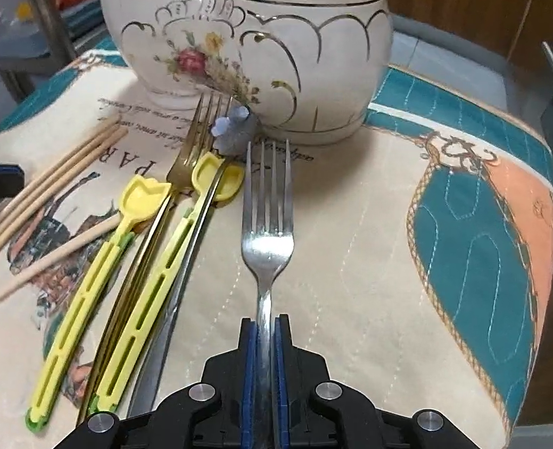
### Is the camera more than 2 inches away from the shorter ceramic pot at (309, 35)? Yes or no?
Yes.

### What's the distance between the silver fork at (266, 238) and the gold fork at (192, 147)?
2.8 inches.

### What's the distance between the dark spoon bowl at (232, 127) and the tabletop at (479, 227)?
5.5 inches.

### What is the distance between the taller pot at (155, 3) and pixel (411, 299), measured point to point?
7.3 inches.

